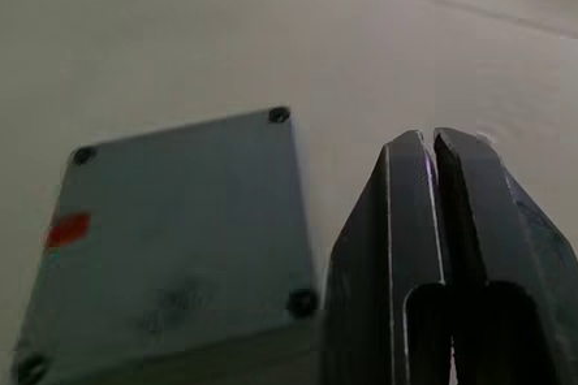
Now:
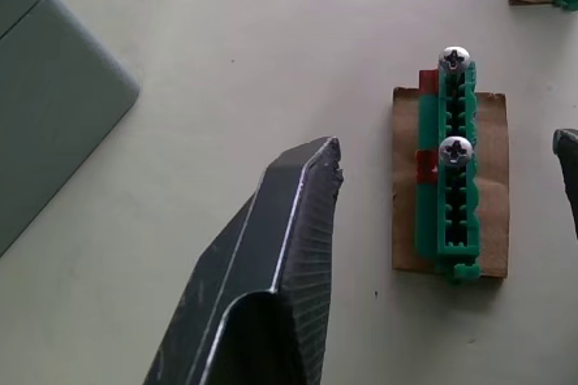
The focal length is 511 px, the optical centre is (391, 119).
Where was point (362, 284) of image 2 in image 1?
out of view
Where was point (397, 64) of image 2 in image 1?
out of view
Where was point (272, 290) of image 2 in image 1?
on the gripper
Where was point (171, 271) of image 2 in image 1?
out of view
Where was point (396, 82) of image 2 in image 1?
out of view
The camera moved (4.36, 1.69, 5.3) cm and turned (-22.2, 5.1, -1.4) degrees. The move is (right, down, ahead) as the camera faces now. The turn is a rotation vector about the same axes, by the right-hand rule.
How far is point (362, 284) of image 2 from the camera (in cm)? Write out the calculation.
Match in image 1: out of view, so can't triangulate
Estimated depth: about 10.9 cm
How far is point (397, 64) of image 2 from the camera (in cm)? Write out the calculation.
Match in image 1: out of view, so can't triangulate
Estimated depth: about 13.0 cm
